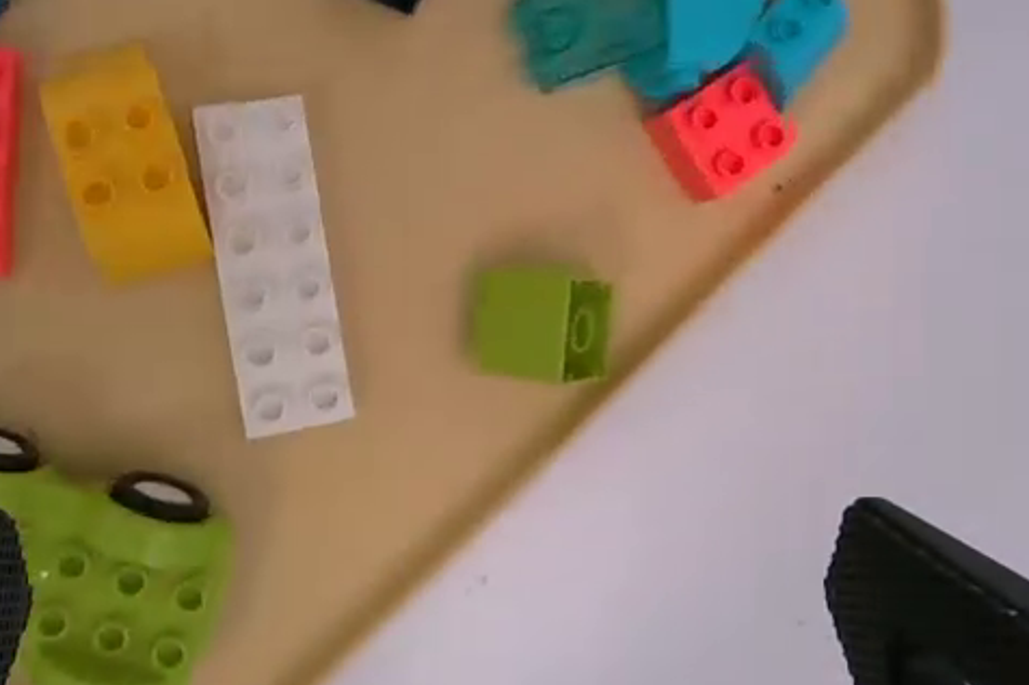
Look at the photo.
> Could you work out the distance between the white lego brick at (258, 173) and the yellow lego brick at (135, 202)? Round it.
0.04 metres
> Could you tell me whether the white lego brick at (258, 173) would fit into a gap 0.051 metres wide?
Yes
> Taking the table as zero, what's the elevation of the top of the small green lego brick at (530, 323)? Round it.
0.04 metres
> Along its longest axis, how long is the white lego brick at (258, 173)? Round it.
0.10 metres
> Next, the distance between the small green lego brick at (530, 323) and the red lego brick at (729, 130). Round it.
0.09 metres
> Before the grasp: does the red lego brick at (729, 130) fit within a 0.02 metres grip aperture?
No
